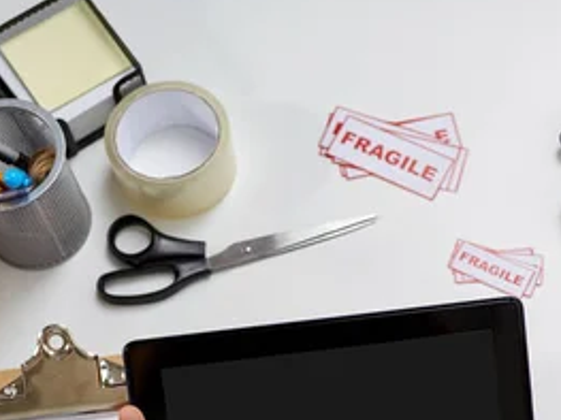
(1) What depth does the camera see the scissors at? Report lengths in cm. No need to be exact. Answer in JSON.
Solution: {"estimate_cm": 89}
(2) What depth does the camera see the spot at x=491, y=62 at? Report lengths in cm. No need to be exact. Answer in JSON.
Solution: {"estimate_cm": 96}
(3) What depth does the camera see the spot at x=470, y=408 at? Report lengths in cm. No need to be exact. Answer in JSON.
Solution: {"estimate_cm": 82}
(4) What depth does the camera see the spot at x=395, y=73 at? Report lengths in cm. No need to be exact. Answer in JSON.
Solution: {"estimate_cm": 96}
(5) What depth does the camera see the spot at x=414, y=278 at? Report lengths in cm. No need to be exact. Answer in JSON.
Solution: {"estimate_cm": 90}
